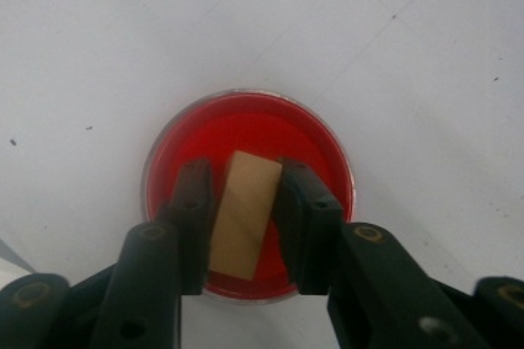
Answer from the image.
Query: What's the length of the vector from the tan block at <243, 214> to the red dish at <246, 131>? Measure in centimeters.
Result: 4.0 cm
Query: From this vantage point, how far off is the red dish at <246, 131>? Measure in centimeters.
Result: 12.1 cm
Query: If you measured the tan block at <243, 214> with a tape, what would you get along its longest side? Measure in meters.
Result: 0.036 m
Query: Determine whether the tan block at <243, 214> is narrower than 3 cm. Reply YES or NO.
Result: YES
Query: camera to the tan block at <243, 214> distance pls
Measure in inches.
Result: 3.6 in
